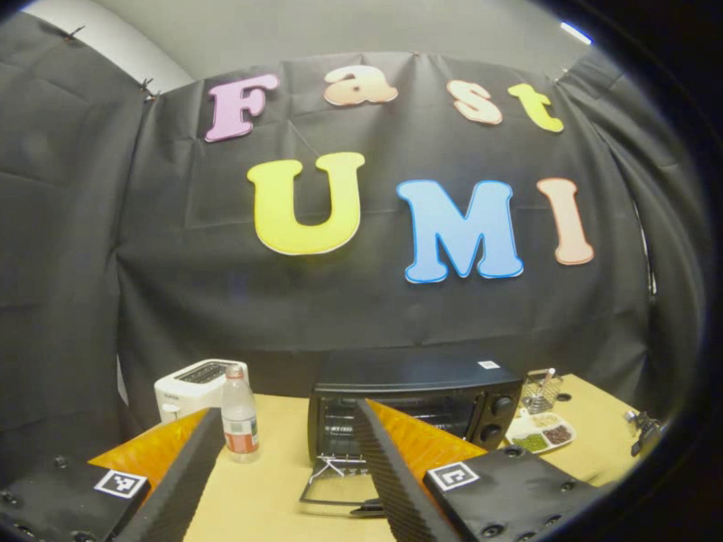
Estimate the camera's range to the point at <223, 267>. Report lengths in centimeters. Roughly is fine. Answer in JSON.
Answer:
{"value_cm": 79}
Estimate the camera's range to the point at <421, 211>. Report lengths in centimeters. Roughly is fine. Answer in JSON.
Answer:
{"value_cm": 82}
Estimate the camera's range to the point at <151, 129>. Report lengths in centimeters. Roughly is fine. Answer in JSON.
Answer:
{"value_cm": 89}
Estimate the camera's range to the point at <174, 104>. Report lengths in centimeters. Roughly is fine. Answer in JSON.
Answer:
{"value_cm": 94}
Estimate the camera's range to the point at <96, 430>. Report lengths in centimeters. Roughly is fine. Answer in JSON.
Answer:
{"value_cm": 47}
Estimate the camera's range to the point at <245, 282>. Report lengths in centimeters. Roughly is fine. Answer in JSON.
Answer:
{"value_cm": 79}
